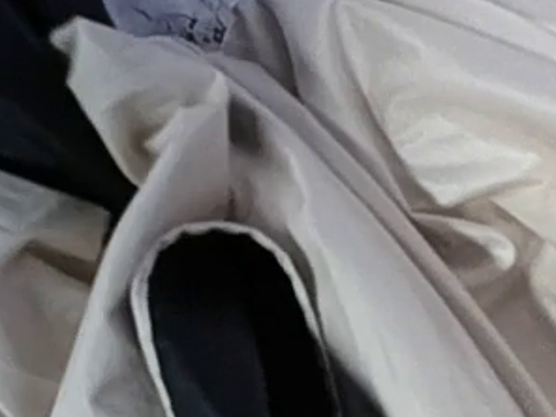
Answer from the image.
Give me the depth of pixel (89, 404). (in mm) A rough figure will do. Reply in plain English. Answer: From where the picture was taken, pixel (89, 404) is about 66 mm away.
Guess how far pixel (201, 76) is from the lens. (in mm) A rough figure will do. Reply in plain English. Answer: Pixel (201, 76) is at a depth of 84 mm.
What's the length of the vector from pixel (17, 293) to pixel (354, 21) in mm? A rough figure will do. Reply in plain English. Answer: Between pixel (17, 293) and pixel (354, 21), the distance is 71 mm.
